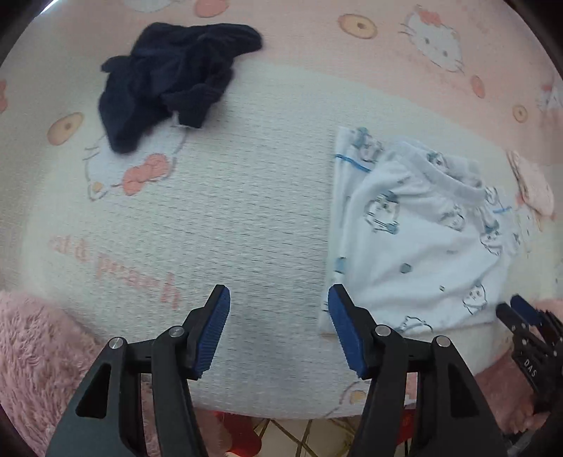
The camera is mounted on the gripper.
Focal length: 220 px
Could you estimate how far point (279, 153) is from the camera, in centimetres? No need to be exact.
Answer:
Somewhere near 18 cm.
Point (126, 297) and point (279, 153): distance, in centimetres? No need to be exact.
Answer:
I'd say 18 cm.
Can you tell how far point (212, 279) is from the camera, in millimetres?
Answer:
Somewhere near 154 mm.
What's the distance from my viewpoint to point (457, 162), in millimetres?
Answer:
About 175 mm.
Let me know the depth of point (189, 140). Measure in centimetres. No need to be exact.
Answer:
Roughly 18 cm from the viewpoint.
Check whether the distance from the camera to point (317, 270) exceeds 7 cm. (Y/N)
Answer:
Y.
